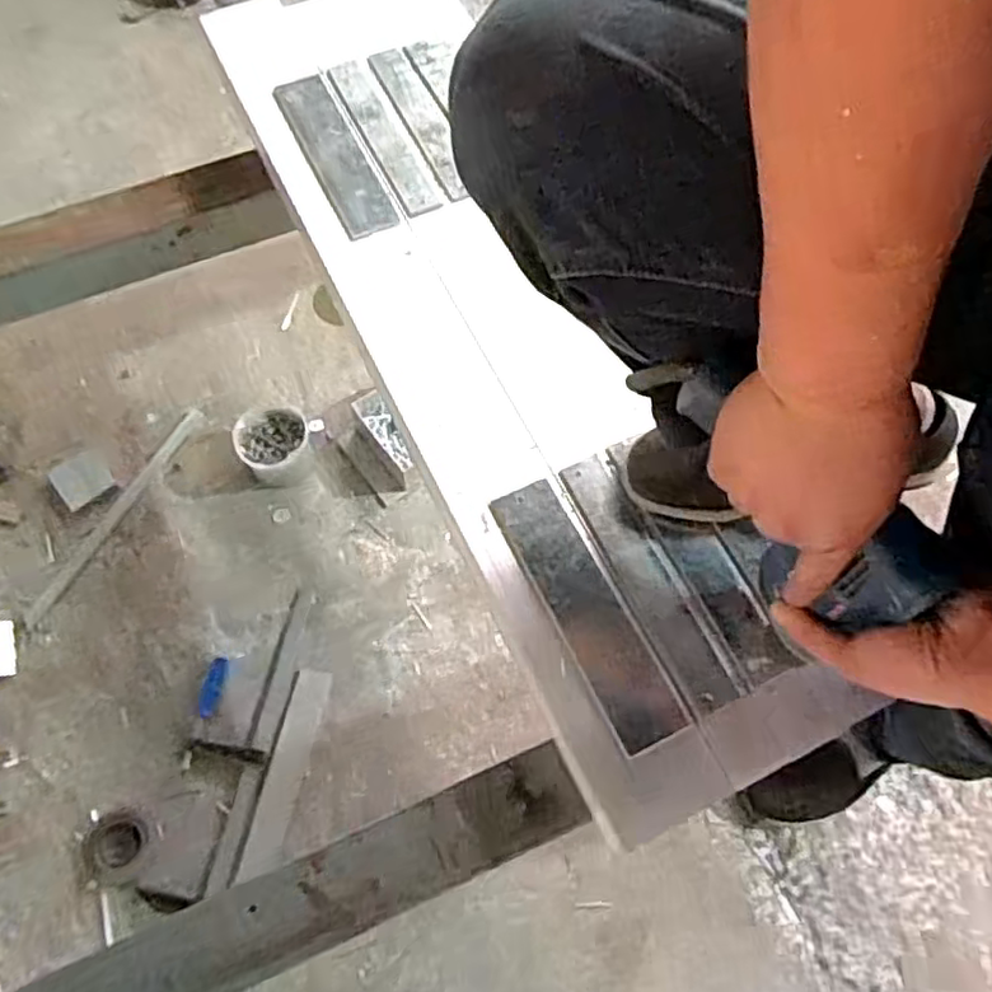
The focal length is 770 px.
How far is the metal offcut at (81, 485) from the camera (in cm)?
128.6
